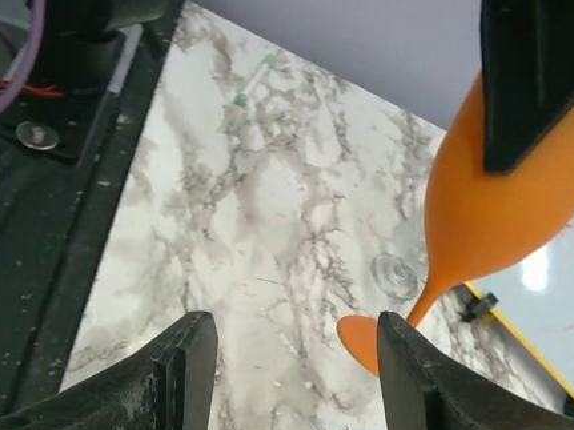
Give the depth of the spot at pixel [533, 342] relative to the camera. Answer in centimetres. around 53.1 centimetres
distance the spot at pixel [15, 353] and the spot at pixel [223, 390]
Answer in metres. around 0.138 metres
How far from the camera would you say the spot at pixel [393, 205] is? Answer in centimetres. around 62.0 centimetres
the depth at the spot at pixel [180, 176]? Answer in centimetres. around 48.8 centimetres
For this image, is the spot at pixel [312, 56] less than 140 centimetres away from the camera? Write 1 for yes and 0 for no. 1
